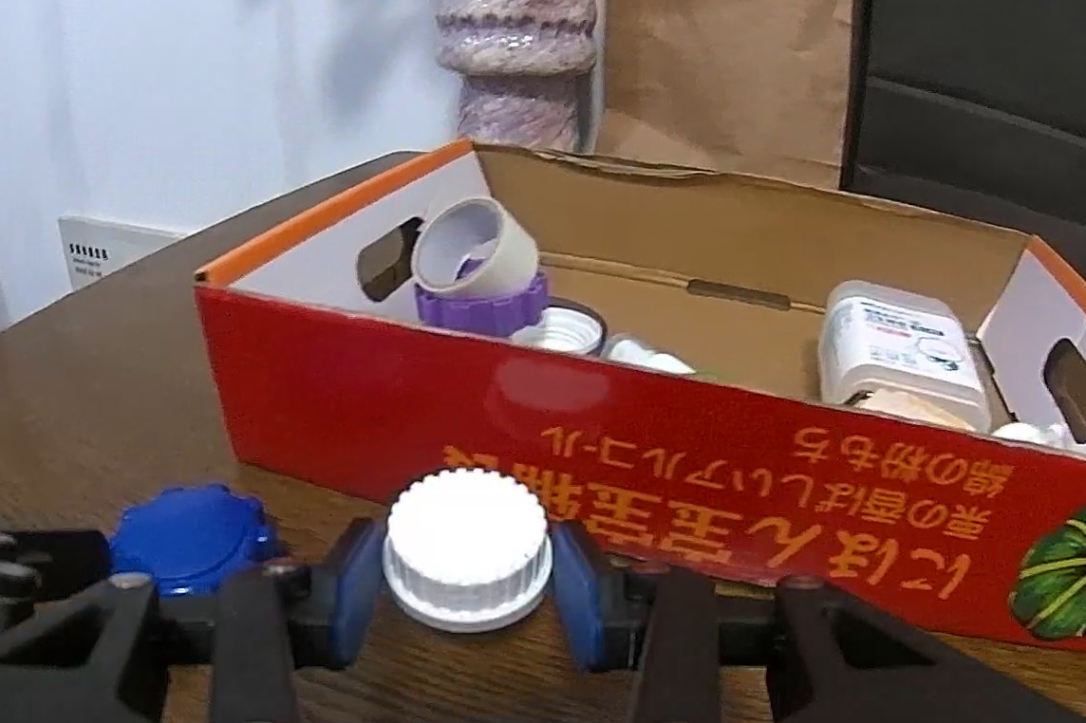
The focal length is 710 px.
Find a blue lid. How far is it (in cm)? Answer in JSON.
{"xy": [191, 534], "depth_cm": 19.4}
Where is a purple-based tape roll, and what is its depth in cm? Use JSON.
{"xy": [480, 273], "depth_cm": 26.7}
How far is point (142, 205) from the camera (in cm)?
101.1
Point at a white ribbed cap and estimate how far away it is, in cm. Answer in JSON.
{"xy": [468, 553], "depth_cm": 14.3}
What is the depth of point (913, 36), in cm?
37.9
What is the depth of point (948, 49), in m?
0.370
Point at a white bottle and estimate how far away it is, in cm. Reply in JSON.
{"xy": [903, 349], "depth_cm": 23.2}
